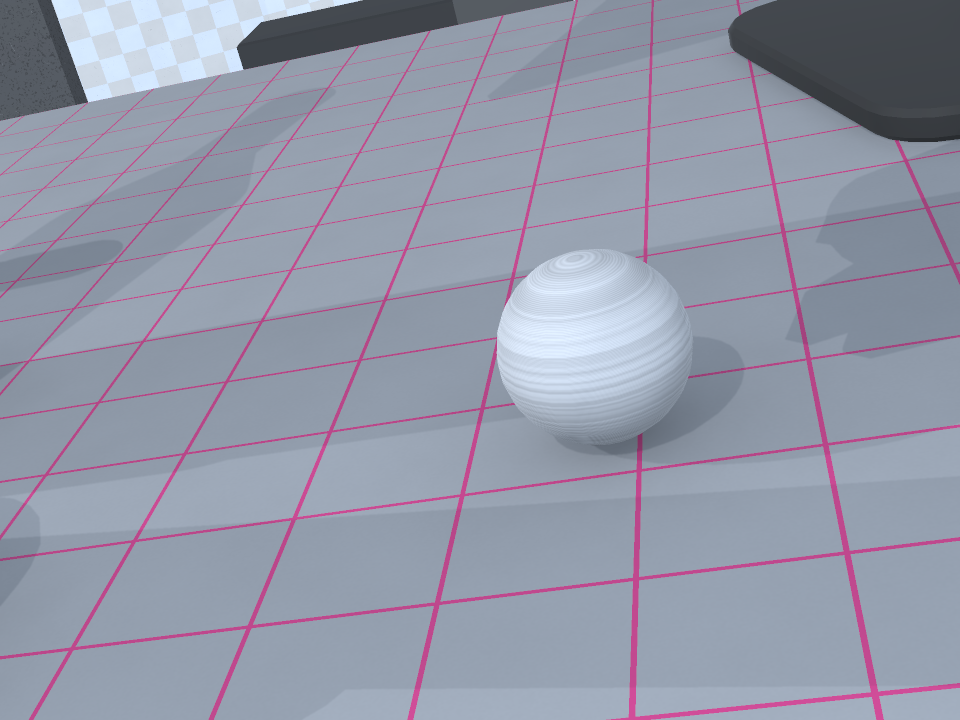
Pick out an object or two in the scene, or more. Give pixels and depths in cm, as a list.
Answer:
- ball (594, 346): 27.0 cm

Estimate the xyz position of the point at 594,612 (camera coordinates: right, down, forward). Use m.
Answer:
(0.020, 0.043, 0.243)

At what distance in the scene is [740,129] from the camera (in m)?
0.45

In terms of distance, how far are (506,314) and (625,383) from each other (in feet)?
0.10

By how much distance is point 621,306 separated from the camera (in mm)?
271

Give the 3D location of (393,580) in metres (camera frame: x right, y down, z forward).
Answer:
(-0.016, 0.041, 0.267)

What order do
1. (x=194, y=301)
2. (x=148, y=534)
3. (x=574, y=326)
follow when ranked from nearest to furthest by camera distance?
(x=574, y=326) → (x=148, y=534) → (x=194, y=301)

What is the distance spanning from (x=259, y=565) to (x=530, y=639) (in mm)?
67

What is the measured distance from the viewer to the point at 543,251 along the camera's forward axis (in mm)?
397

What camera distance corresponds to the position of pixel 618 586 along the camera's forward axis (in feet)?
0.81

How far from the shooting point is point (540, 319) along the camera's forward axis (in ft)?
0.90

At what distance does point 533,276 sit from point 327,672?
0.09m

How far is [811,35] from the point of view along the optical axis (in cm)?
49.1

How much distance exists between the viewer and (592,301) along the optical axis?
27.1 centimetres

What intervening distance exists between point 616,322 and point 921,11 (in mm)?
273

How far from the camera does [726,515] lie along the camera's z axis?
260 mm

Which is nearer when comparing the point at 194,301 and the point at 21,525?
the point at 21,525

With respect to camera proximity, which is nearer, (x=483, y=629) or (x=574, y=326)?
(x=483, y=629)
